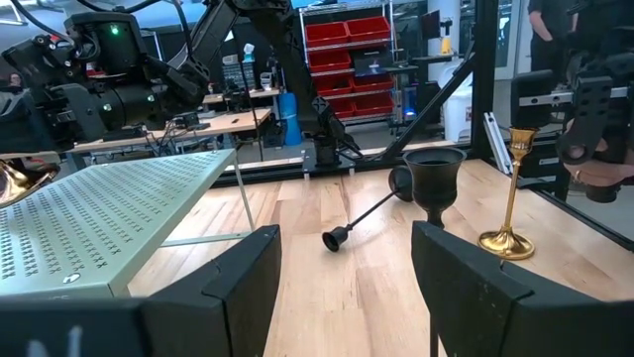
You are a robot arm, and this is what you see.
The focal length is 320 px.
Estimate the left/right move needed to align the gripper with the gold candle stick holder at (x=502, y=242).
Answer: right 228 mm
Depth to the gold candle stick holder at (x=502, y=242), please.
Answer: about 415 mm
